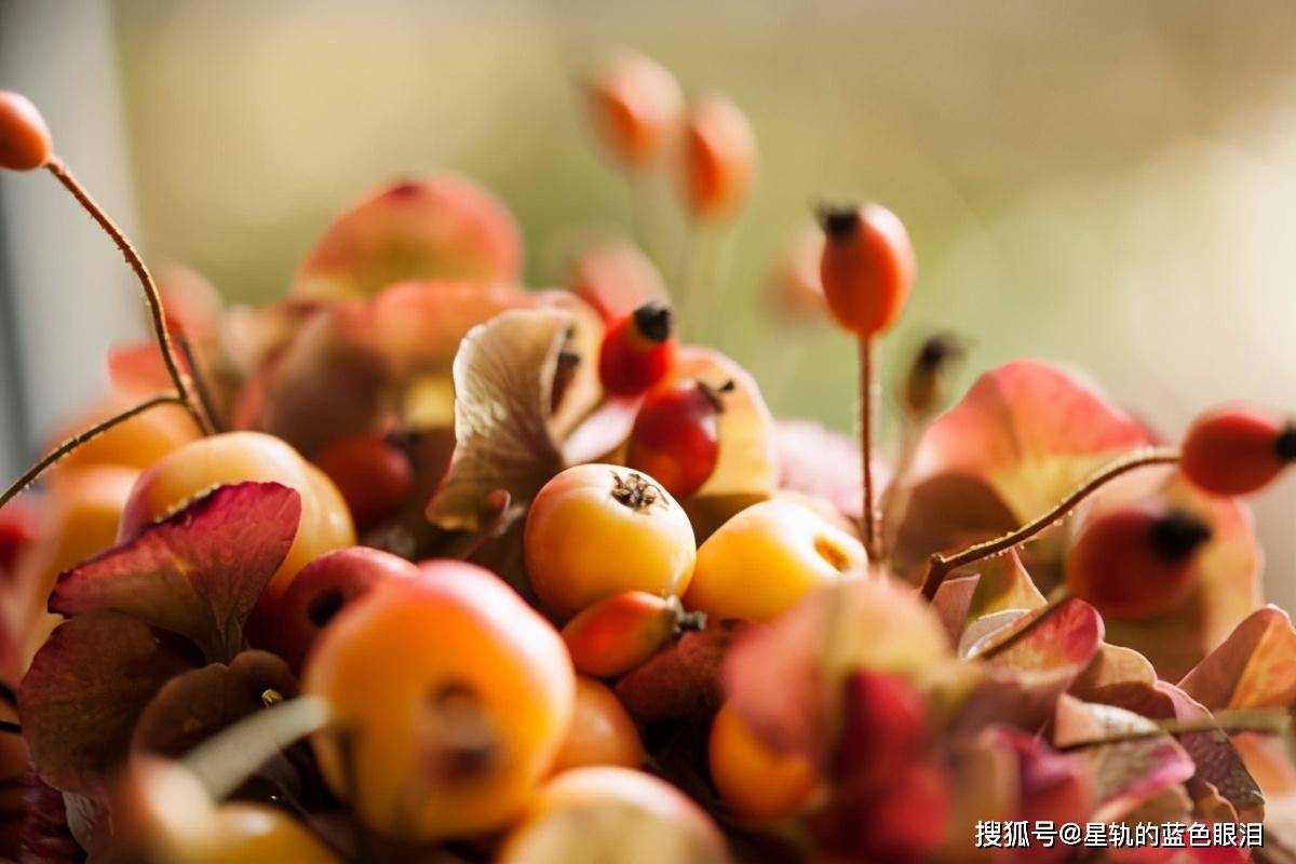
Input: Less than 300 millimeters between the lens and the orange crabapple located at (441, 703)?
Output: Yep
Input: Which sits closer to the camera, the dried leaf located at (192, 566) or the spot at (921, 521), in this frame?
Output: It looks like the dried leaf located at (192, 566) is nearer.
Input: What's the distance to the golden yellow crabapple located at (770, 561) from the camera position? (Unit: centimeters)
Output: Around 18.2 centimeters.
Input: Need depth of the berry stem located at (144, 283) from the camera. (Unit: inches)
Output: I'd say 7.9 inches.
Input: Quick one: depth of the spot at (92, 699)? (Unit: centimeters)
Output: Maybe 18.2 centimeters.
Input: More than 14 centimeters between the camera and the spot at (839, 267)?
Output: Yep
